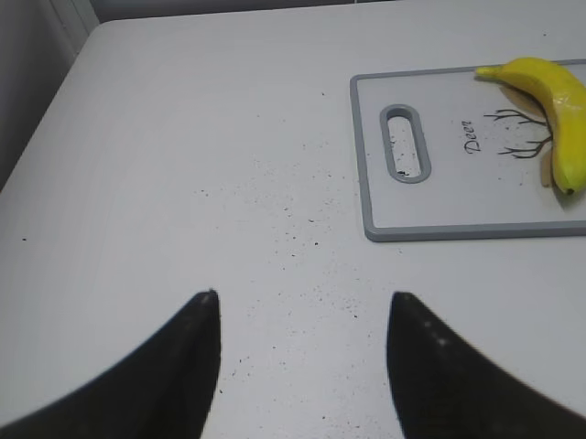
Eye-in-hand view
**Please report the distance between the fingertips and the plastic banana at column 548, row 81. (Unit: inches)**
about 16.9 in

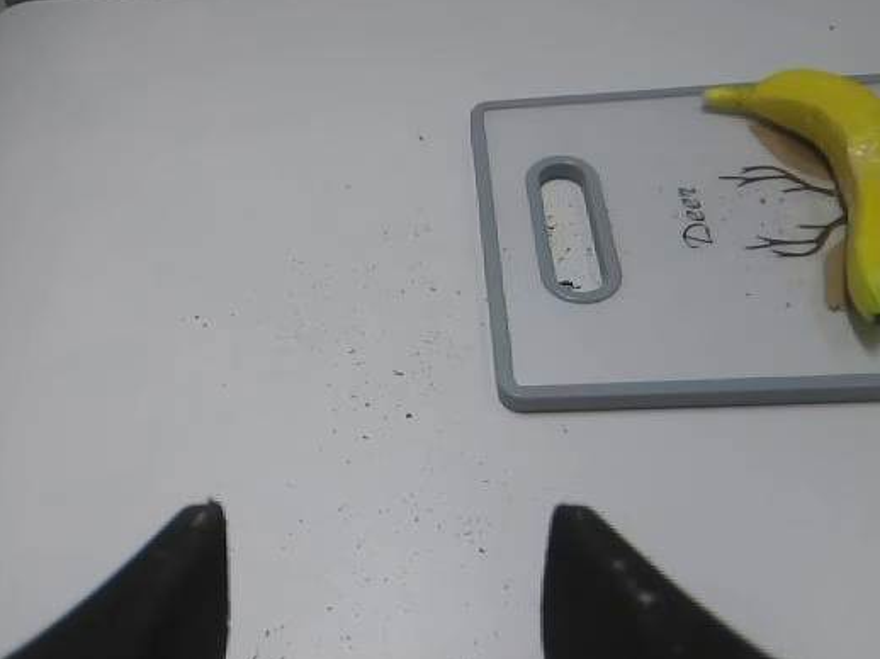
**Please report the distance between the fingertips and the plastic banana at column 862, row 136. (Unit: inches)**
about 16.4 in

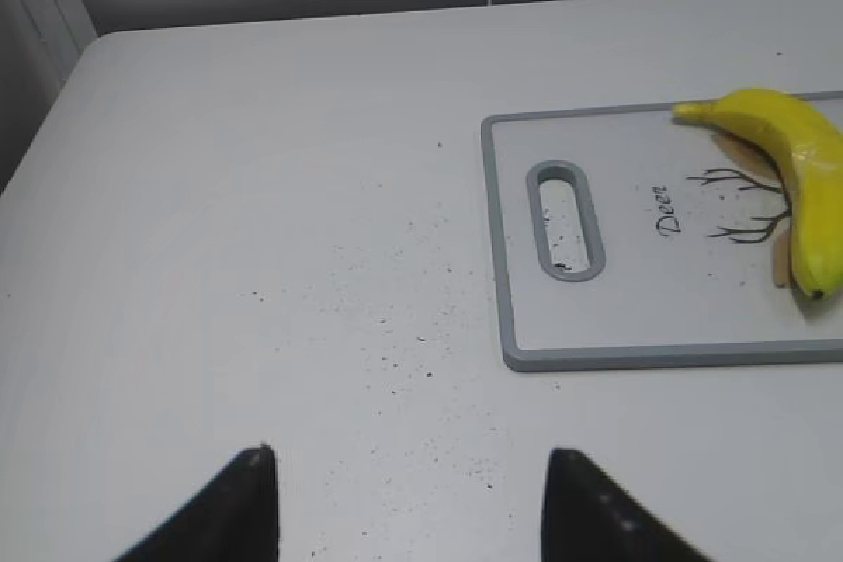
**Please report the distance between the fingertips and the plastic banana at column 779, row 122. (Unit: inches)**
about 17.0 in

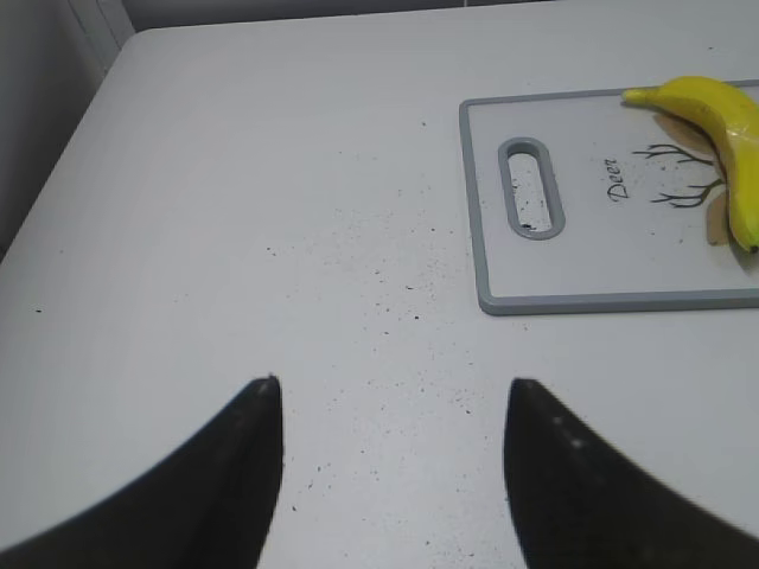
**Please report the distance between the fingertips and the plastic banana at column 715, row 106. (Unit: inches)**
about 17.1 in

